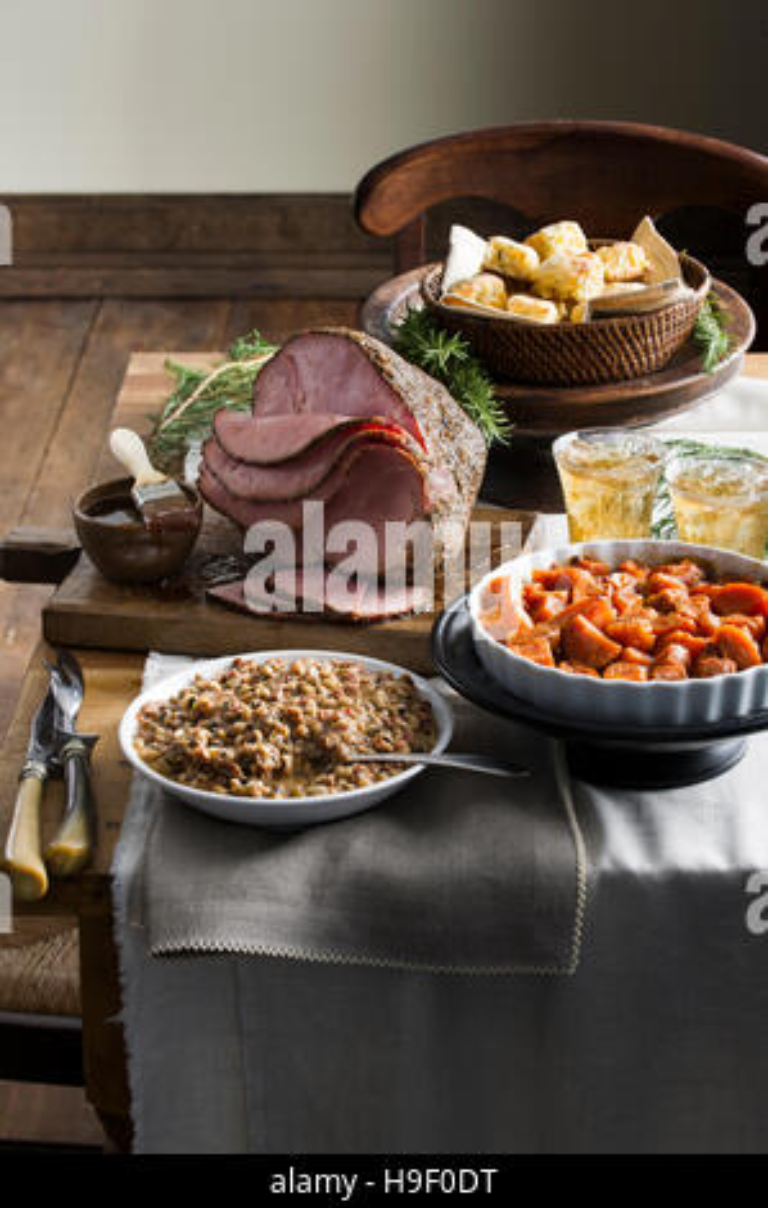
Relative to the camera, the sliced ham seen at (345, 445) sits at a depth of 2.1 m.
Measured end to end, the large dark wooden bowl seen at (586, 399) is approximately 0.4 m.
